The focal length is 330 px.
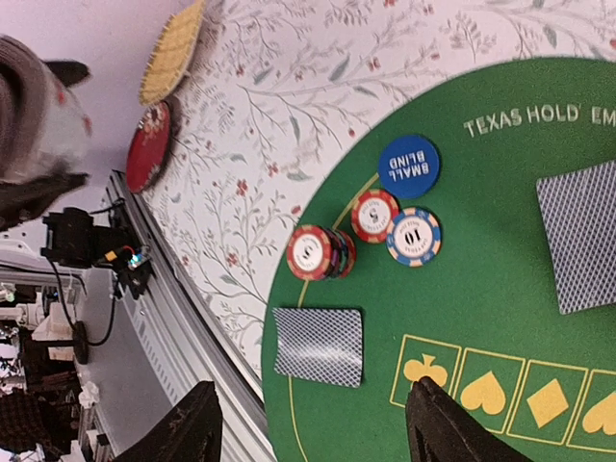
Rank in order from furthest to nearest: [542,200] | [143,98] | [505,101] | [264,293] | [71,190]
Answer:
[143,98] → [264,293] → [505,101] → [542,200] → [71,190]

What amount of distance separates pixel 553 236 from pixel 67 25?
0.716m

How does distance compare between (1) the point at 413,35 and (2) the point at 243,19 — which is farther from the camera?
(2) the point at 243,19

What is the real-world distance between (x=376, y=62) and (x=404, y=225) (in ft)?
0.496

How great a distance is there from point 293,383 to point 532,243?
22.3cm

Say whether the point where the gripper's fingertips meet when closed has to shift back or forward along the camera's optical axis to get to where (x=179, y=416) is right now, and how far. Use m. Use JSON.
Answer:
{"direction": "back", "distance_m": 0.023}

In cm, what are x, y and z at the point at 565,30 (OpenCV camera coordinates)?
(19.4, -15.1, 16.4)

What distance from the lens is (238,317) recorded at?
1.063ft

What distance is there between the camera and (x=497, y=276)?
0.613 ft

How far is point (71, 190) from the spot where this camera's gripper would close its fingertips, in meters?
0.132

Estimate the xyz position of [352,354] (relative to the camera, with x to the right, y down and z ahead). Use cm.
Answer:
(3.3, 9.6, 24.0)

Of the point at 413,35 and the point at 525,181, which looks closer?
the point at 525,181

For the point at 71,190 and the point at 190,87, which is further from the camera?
the point at 190,87

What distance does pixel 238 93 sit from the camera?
14.74 inches

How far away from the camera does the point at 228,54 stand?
1.325 ft

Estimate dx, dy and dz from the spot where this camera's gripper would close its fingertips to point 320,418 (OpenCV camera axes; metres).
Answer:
(0.007, 0.108, 0.155)

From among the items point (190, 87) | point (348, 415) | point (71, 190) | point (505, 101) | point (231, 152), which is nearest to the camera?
point (71, 190)

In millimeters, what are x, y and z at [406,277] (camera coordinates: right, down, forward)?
(69, 34, 225)

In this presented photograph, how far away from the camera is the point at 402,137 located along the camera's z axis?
0.235 metres

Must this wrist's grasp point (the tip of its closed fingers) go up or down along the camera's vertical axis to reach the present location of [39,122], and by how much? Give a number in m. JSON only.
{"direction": "up", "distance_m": 0.085}

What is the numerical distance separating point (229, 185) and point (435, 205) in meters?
0.227

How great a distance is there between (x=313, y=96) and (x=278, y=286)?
18.3 centimetres

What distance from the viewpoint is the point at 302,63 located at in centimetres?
31.6

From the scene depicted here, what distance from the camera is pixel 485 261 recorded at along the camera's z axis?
0.632 ft

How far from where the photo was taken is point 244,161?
34.7 centimetres

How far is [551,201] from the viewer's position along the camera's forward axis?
0.167 m
